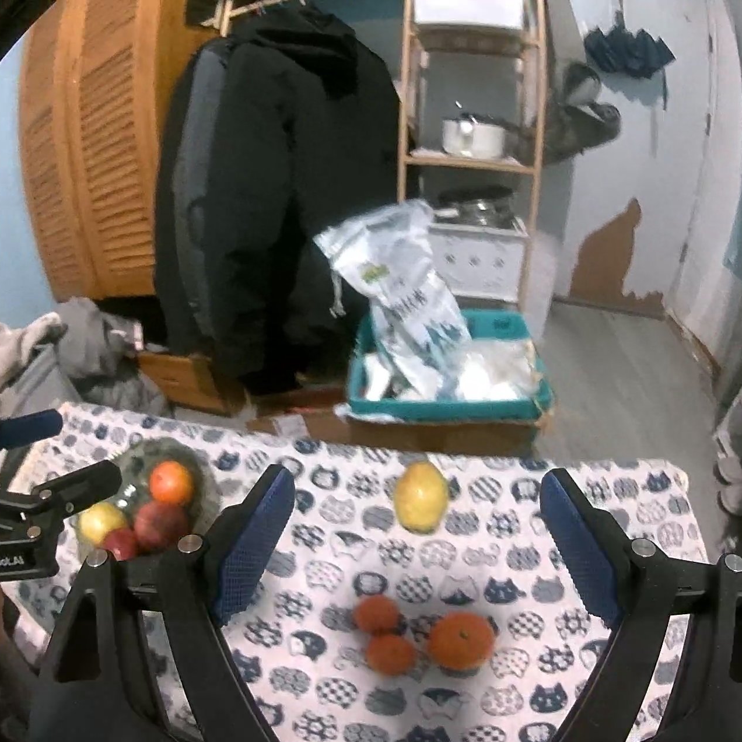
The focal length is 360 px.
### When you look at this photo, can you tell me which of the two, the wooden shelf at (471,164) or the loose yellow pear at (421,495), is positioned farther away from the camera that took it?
the wooden shelf

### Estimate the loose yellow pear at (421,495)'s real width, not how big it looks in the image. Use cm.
6.4 centimetres

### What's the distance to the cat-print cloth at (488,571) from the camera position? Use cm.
36.6 centimetres

